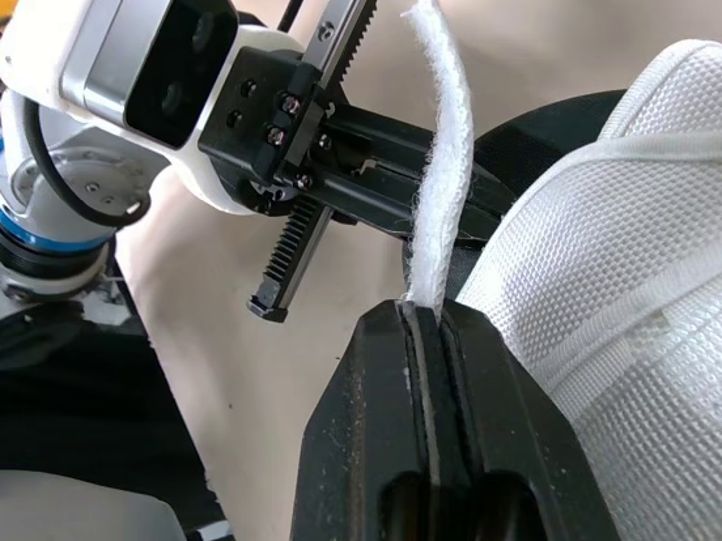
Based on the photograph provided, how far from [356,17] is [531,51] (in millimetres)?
64

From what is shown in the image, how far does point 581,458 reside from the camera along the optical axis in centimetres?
6.2

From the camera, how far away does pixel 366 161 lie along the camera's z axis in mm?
163

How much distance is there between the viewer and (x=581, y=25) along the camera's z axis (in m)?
0.166

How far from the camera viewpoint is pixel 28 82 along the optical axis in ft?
0.406

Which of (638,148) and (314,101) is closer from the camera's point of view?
(638,148)

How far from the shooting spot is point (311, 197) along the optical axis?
0.563 ft

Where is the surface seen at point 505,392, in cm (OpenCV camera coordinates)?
(1.9, 1.6, 6.6)

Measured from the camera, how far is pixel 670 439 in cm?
7.7

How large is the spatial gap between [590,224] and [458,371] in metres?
0.055

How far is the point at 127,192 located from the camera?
226mm

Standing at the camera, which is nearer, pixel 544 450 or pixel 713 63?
pixel 544 450

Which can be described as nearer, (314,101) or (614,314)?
(614,314)

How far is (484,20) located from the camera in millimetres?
194

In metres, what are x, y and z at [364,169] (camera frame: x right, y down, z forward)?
(0.001, -0.032, 0.163)

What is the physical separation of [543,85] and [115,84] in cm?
13.1

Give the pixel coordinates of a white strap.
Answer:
[438,147]

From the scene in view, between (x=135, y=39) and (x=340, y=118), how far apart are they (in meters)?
0.065
